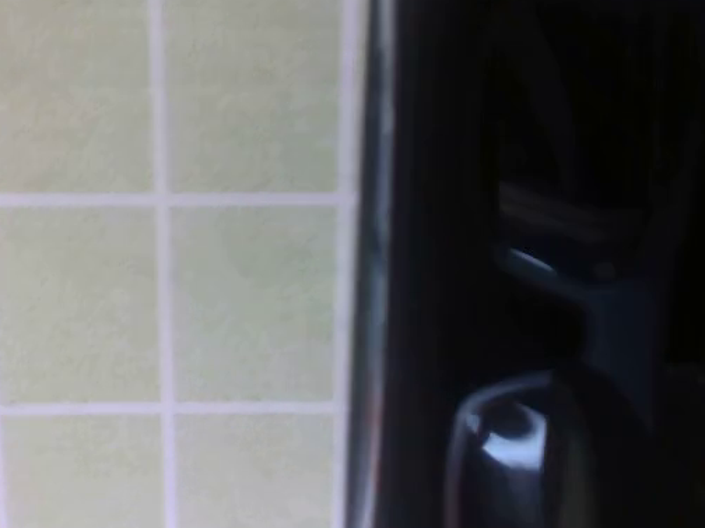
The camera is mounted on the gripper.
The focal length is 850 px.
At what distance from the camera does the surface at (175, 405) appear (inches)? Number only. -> 7.7
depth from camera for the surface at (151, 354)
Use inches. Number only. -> 7.5
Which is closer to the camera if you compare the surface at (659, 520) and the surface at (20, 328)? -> surface at (659, 520)
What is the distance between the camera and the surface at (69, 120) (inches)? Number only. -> 7.1
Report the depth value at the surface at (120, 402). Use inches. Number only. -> 7.6
